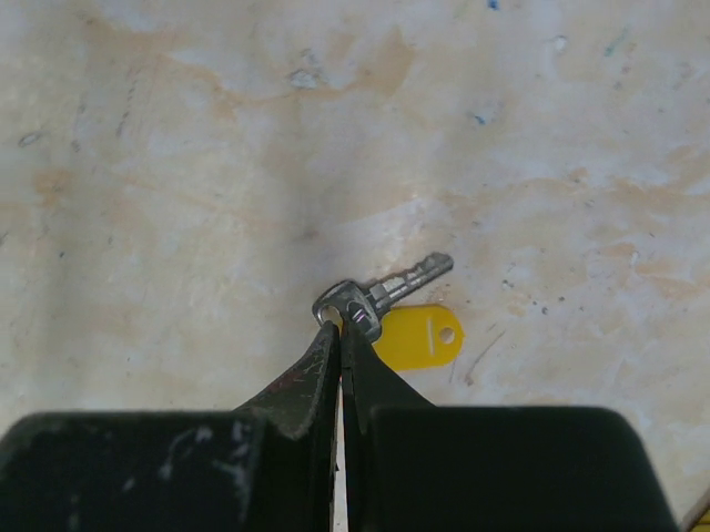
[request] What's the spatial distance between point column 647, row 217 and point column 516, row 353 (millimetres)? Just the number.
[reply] 71
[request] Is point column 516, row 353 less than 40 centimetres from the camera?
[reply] yep
